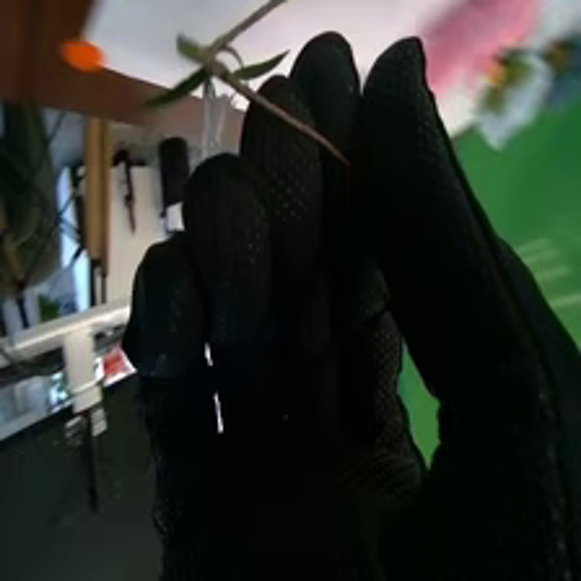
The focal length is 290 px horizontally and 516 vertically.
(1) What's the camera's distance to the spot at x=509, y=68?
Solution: ~22.9cm
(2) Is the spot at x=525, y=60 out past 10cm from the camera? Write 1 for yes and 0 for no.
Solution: 1
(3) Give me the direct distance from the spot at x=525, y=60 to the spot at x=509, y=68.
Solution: ~1.0cm
